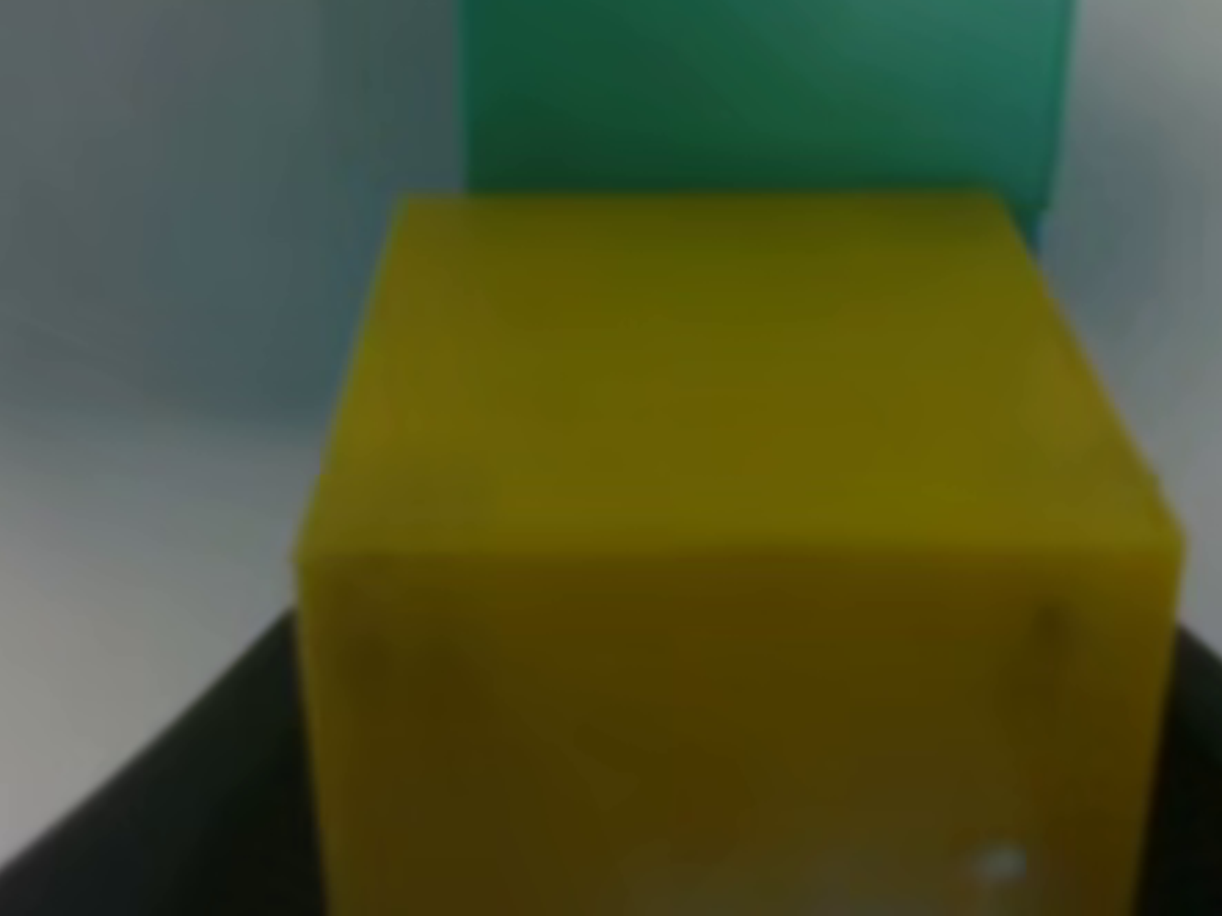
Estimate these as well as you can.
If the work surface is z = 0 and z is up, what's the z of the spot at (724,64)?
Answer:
approximately 3.4 cm
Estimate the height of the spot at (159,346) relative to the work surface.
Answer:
approximately 0.0 cm
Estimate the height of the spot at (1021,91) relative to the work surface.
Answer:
approximately 3.5 cm
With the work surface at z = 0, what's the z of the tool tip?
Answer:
approximately 5.1 cm
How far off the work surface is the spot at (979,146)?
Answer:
approximately 3.4 cm
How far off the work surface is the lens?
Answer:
approximately 15.0 cm
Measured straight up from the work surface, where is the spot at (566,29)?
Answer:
approximately 3.4 cm
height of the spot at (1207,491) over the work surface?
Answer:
approximately 0.0 cm
